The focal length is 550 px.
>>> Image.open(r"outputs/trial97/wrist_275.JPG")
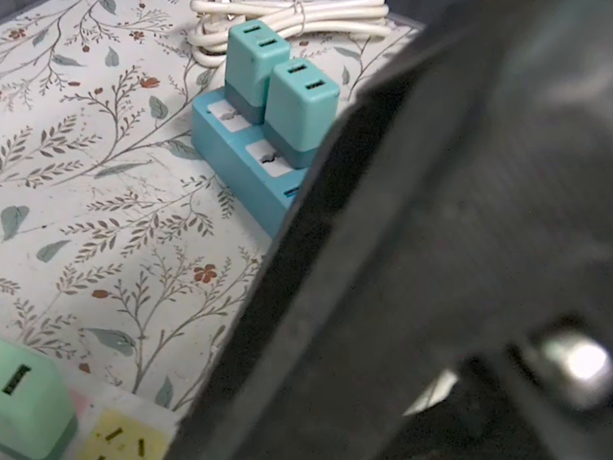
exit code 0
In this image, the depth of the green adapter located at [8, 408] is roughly 0.172 meters.
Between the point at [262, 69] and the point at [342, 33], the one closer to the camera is the point at [262, 69].
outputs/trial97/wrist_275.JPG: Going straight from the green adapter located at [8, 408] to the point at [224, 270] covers 0.172 meters.
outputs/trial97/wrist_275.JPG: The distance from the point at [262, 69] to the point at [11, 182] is 0.184 meters.
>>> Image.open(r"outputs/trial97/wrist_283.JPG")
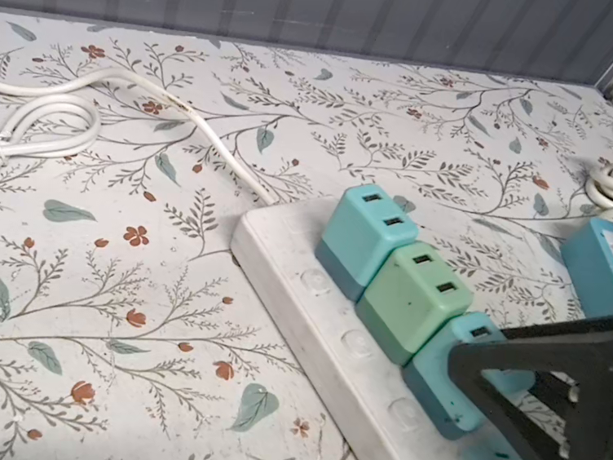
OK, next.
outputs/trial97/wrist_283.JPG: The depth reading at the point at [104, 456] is 0.231 meters.
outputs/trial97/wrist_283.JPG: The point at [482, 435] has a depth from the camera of 0.291 meters.
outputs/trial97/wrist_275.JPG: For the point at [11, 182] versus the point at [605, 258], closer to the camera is the point at [605, 258].
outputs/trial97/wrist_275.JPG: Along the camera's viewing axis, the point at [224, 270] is 0.332 meters out.
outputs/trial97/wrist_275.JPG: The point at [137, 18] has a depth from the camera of 0.529 meters.
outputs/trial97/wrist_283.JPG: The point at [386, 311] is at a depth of 0.295 meters.
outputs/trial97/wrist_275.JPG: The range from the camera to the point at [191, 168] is 0.393 meters.
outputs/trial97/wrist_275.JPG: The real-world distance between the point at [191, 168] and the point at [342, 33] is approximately 0.224 meters.
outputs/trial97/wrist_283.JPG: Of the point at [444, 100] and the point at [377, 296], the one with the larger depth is the point at [444, 100].
